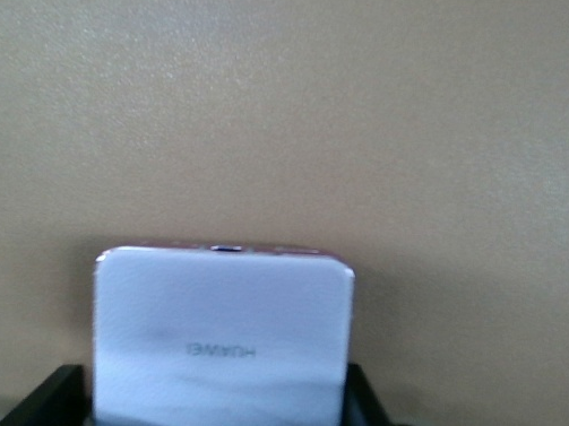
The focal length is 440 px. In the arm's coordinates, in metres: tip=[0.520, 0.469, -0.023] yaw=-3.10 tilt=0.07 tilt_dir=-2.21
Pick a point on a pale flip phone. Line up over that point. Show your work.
Pale flip phone: pixel (223, 362)
Going straight down, the gripper lands at: (213, 374)
Error right in the image: about 0.004 m
Error up in the image: about 0.021 m
Image right, in the arm's axes = (cos(yaw), sin(yaw)) = (cos(-3.10), sin(-3.10)) = (-0.999, -0.042)
Image up, in the arm's axes = (-sin(yaw), cos(yaw)) = (0.042, -0.999)
Move = error right * image right + error up * image up = 0.004 * (-0.999, -0.042) + 0.021 * (0.042, -0.999) = (-0.003, -0.021) m
Target = tip + move = (0.520, 0.469) + (-0.003, -0.021) = (0.517, 0.448) m
Distance to move = sqrt((-0.003)^2 + (-0.021)^2) = 0.021 m
Lined up already (within 0.02 m)? 0.021 >= 0.02, so no
